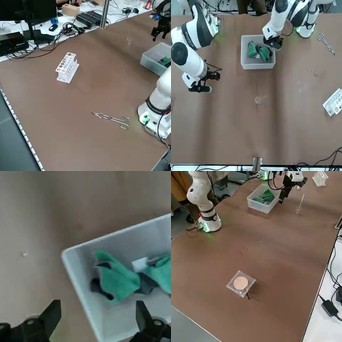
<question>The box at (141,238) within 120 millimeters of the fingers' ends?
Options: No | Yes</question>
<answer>No</answer>
